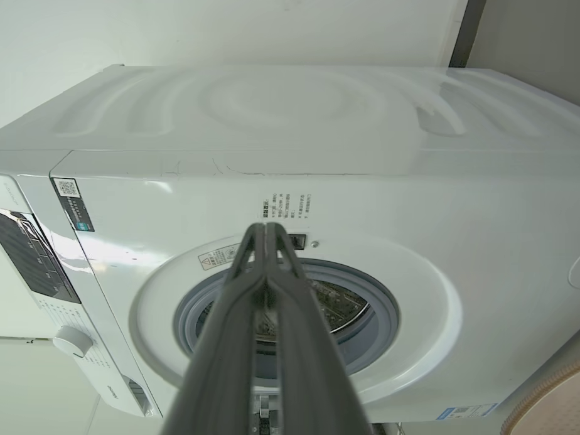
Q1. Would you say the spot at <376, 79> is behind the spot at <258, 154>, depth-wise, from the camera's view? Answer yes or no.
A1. Yes.

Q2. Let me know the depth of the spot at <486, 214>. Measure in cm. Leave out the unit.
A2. 33.5

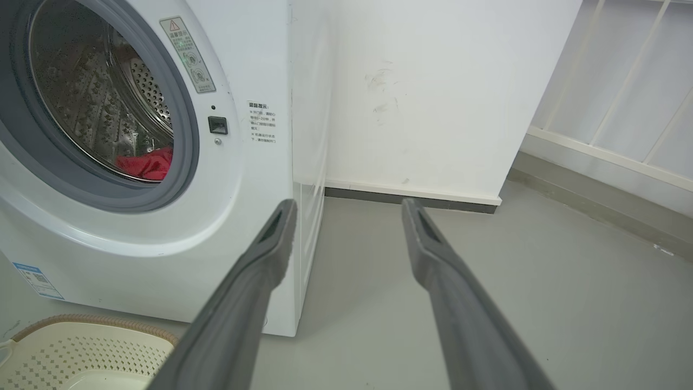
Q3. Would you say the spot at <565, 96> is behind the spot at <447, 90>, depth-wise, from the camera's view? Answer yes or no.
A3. Yes.

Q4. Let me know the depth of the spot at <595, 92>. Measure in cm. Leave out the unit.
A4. 116.7

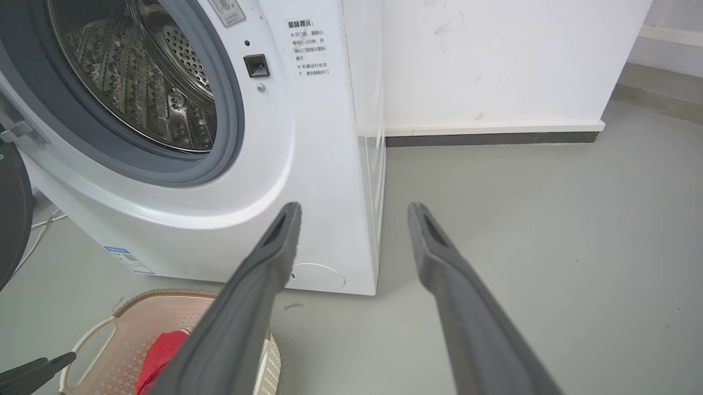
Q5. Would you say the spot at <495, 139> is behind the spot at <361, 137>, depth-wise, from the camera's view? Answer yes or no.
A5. Yes.

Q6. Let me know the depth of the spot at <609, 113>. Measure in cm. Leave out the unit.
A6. 94.9

